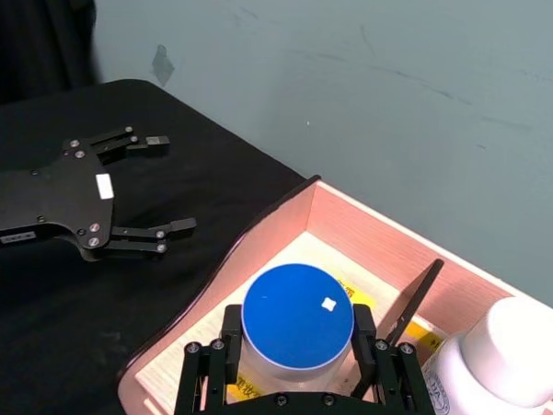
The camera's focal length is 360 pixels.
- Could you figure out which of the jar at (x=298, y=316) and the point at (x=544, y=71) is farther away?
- The point at (x=544, y=71).
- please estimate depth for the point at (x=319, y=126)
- 0.472 m.
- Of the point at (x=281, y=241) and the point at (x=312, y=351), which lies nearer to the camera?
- The point at (x=312, y=351).
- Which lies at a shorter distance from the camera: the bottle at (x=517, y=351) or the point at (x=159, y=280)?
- The bottle at (x=517, y=351).
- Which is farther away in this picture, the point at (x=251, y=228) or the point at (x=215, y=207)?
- The point at (x=215, y=207).
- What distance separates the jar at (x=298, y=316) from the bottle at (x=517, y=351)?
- 0.083 m.
